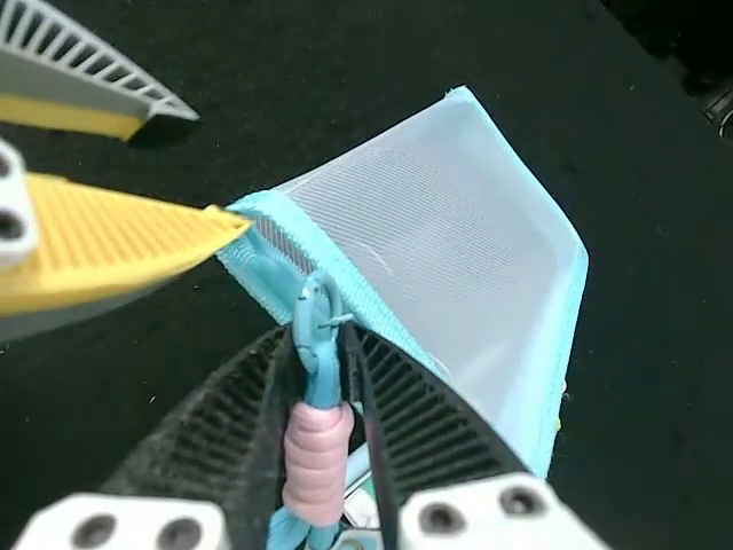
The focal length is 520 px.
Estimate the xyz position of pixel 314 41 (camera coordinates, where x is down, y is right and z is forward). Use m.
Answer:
(-0.141, -0.027, 0.320)

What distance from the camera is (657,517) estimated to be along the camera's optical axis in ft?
0.970

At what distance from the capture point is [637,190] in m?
0.369

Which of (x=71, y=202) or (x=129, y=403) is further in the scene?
(x=129, y=403)

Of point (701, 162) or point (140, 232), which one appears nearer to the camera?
point (140, 232)

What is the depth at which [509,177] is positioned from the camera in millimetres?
340

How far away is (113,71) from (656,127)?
39.5cm

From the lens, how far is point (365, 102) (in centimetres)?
31.8

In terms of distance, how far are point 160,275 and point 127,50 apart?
9.06 inches

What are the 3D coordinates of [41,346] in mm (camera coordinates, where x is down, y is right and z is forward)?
(34, -140, 231)

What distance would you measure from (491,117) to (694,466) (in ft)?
0.820

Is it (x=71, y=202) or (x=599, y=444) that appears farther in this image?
(x=599, y=444)

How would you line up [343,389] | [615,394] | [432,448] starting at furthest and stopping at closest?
[615,394] → [343,389] → [432,448]

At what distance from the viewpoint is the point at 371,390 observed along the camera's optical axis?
0.108 metres

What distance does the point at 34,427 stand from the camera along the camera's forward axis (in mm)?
221

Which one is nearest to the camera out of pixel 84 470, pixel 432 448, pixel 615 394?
pixel 432 448

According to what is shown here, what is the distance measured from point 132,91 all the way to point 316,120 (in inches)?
6.87

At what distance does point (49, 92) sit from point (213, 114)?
0.168 m

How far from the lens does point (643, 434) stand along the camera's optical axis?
1.006 ft

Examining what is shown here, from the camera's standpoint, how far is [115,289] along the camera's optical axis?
0.099 metres

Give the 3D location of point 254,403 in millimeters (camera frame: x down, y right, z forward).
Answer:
(26, -20, 101)

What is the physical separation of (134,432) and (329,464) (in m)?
0.138

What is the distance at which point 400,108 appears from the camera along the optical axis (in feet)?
1.067
